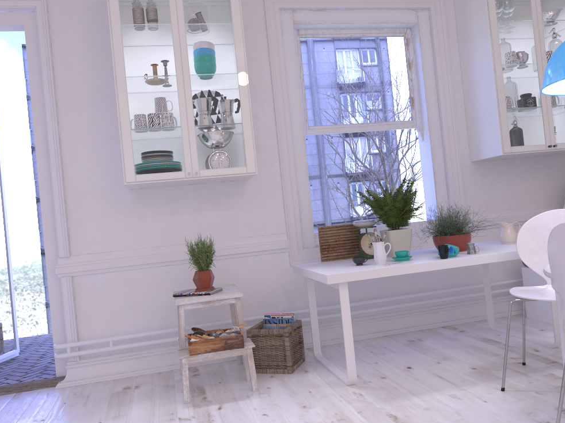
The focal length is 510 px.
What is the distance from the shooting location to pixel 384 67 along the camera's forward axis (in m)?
4.08

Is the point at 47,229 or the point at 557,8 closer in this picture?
the point at 47,229

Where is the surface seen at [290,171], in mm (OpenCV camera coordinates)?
(59, -289, 3717)

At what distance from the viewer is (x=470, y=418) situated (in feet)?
7.29

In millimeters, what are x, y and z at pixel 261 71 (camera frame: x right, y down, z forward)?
(-150, -1018, 3693)

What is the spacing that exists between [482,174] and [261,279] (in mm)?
1962

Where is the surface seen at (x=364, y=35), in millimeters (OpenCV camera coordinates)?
(647, -1395, 4037)

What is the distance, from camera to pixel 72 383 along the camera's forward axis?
3278 millimetres

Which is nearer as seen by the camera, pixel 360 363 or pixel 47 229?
pixel 360 363

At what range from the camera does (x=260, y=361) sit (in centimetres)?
317

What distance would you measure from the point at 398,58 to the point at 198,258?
2.33 meters

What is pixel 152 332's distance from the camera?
11.2 feet

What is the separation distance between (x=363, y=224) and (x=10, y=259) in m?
2.91

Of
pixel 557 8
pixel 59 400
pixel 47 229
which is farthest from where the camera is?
pixel 557 8

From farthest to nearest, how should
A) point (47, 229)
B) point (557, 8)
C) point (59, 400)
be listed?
point (557, 8) → point (47, 229) → point (59, 400)

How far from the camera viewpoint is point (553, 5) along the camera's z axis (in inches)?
150

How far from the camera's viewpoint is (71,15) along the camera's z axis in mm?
3408

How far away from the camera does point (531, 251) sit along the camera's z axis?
2772 mm

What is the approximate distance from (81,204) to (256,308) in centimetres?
139

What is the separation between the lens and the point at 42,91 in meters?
3.40

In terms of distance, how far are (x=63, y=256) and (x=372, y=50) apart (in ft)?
9.06

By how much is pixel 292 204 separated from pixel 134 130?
1233 mm

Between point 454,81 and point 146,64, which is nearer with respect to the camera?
point 146,64
